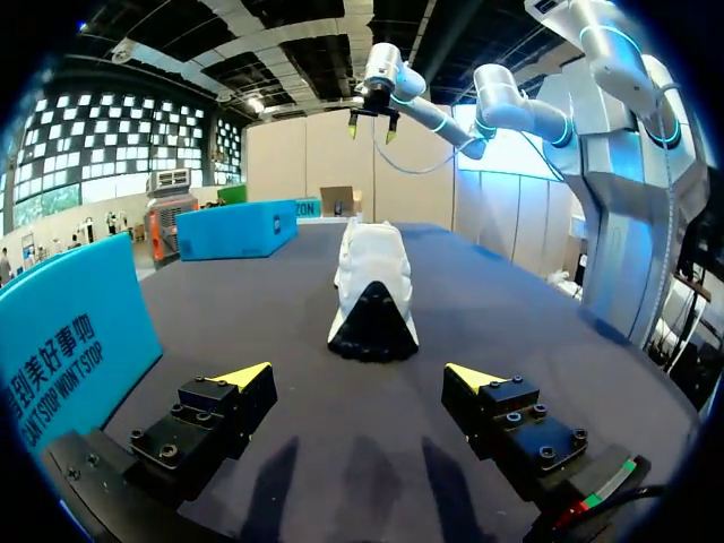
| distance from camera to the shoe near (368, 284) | 0.20 meters. |
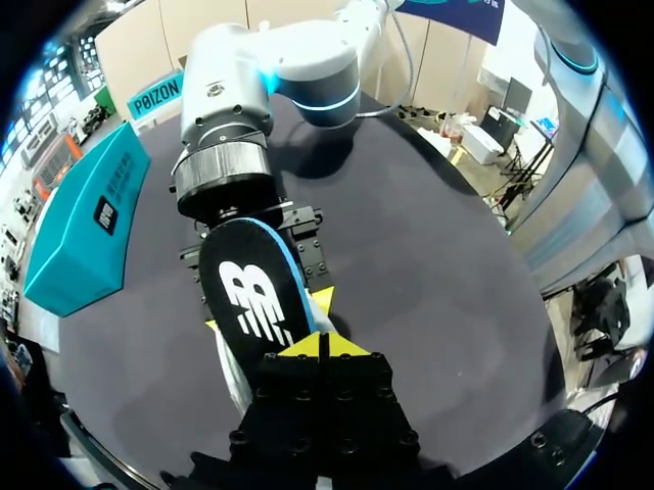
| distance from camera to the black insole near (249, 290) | 0.11 meters. |
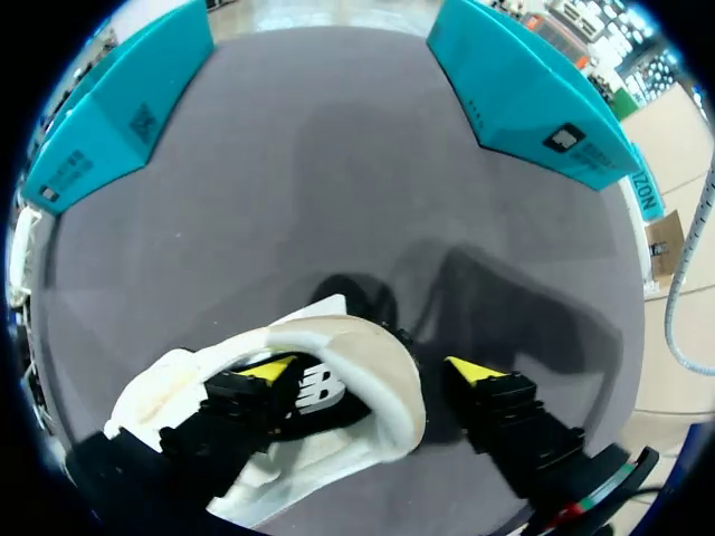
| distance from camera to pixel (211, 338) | 0.15 meters. |
